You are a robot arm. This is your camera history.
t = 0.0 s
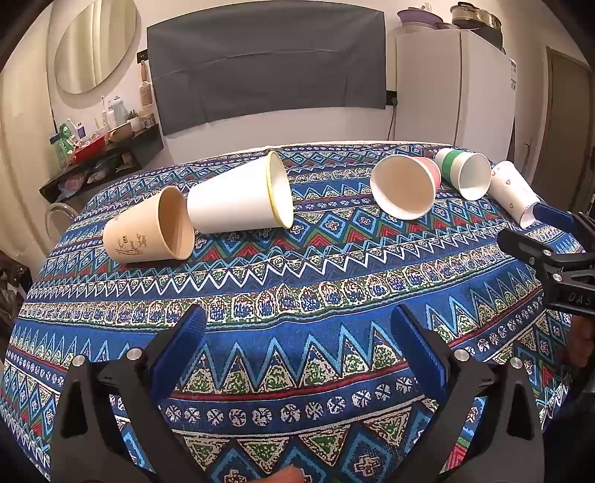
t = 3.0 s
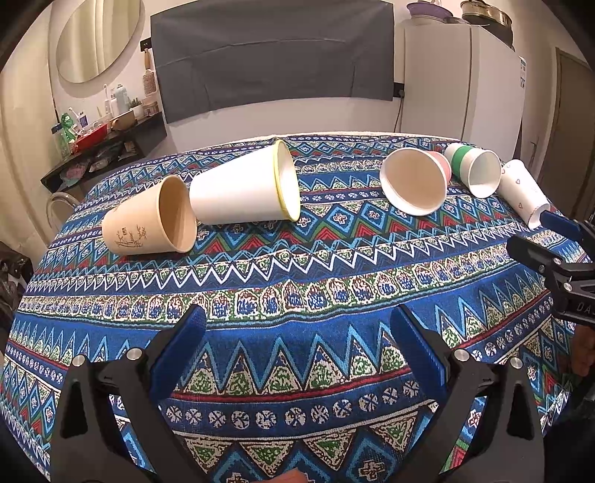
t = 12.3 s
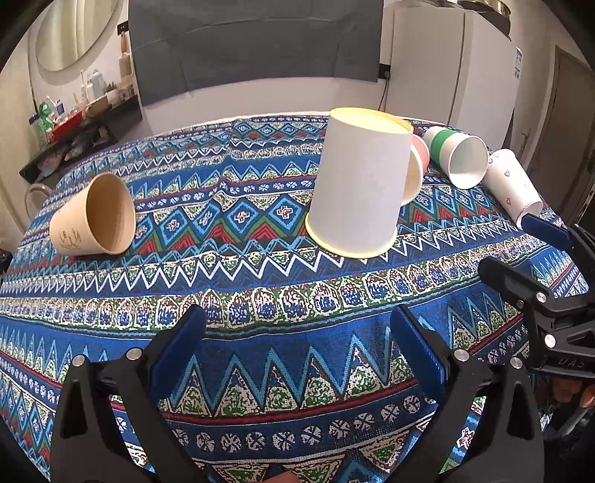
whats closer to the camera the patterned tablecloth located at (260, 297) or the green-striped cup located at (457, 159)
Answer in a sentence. Checking the patterned tablecloth located at (260, 297) against the green-striped cup located at (457, 159), the one with less depth is the patterned tablecloth.
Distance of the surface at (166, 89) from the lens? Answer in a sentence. The depth at the surface at (166, 89) is 745 mm.
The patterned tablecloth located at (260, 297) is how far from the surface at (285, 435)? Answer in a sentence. The distance separating the surface at (285, 435) and the patterned tablecloth located at (260, 297) is roughly 87 mm.
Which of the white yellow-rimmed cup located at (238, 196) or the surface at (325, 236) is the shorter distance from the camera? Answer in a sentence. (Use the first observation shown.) Of the white yellow-rimmed cup located at (238, 196) and the surface at (325, 236), the lower depth value goes to the white yellow-rimmed cup located at (238, 196).
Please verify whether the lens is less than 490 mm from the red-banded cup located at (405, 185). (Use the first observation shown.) Yes
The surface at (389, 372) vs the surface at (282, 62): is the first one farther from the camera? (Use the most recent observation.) No
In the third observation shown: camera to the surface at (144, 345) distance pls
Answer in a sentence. The surface at (144, 345) lies at roughly 113 mm from the camera.
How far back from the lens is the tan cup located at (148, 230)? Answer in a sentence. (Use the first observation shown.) Seen from the camera, the tan cup located at (148, 230) lies at a depth of 165 mm.
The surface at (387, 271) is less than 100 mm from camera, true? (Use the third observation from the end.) No
